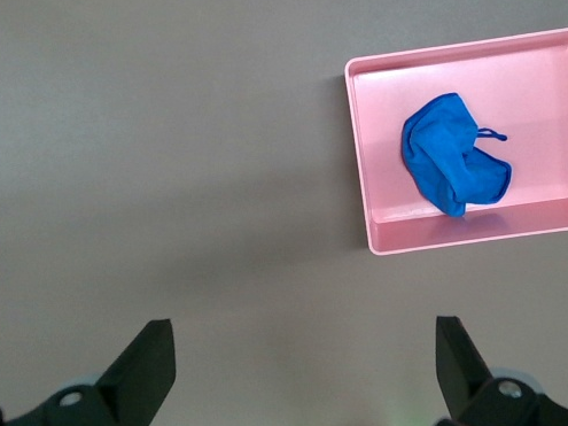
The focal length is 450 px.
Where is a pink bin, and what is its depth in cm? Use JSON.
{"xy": [544, 87], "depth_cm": 61.0}
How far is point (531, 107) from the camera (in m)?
0.615
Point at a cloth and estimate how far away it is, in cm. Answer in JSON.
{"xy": [454, 173], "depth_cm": 56.4}
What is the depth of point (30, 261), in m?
0.669
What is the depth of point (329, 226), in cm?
65.0
